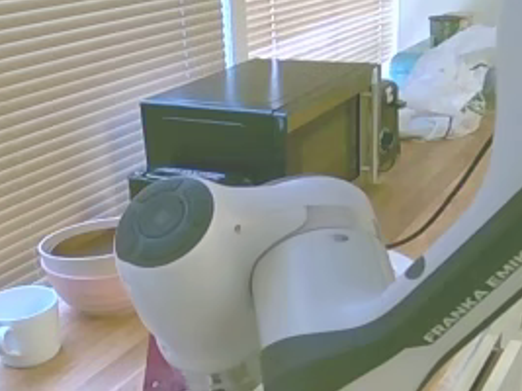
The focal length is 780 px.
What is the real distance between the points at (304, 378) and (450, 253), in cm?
11.1
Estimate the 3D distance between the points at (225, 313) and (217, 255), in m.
0.052
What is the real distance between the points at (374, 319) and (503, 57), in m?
0.153
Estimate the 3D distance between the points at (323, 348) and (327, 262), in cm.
6.1
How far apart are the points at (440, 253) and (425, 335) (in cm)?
4.8
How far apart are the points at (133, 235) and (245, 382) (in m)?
0.166
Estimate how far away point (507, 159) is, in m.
0.389
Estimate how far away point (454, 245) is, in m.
0.407
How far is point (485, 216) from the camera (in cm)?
39.6
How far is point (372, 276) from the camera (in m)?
0.479
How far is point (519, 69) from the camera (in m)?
0.387
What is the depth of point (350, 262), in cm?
47.9
